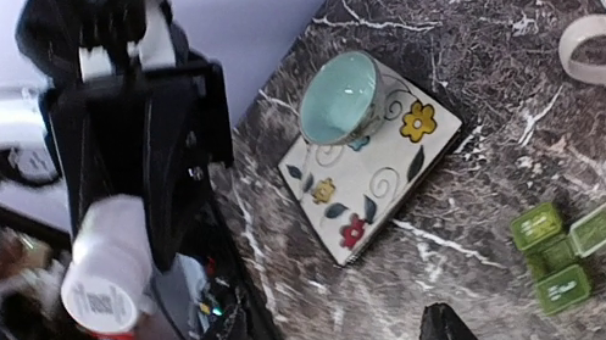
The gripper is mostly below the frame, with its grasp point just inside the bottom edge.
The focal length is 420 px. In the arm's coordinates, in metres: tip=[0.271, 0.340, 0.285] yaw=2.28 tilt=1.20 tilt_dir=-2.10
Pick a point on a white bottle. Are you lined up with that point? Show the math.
White bottle: at (111, 267)
Going straight down, the gripper lands at: (564, 335)
Error right in the image ≈ -0.061 m
Error up in the image ≈ 0.014 m
Image right, in the arm's axes = (cos(yaw), sin(yaw)) = (cos(2.28), sin(2.28)) = (-0.651, 0.759)
Image up, in the arm's axes = (-sin(yaw), cos(yaw)) = (-0.759, -0.651)
Move = error right × image right + error up × image up = -0.061 × (-0.651, 0.759) + 0.014 × (-0.759, -0.651) = (0.029, -0.055) m
Goal = tip + move = (0.271, 0.340) + (0.029, -0.055) = (0.300, 0.285) m
Length of the move = √(0.029² + (-0.055)²) = 0.062 m
Lined up (within 0.02 m)? 0.062 ≥ 0.02, so no
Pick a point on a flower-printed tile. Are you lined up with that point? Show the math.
Flower-printed tile: at (350, 188)
Going straight down, the gripper lands at: (564, 335)
Error right in the image ≈ -0.205 m
Error up in the image ≈ 0.201 m
Image right, in the arm's axes = (cos(yaw), sin(yaw)) = (cos(2.28), sin(2.28)) = (-0.651, 0.759)
Image up, in the arm's axes = (-sin(yaw), cos(yaw)) = (-0.759, -0.651)
Move = error right × image right + error up × image up = -0.205 × (-0.651, 0.759) + 0.201 × (-0.759, -0.651) = (-0.019, -0.286) m
Goal = tip + move = (0.271, 0.340) + (-0.019, -0.286) = (0.252, 0.054) m
Length of the move = √((-0.019)² + (-0.286)²) = 0.287 m
Lined up (within 0.02 m)? 0.287 ≥ 0.02, so no
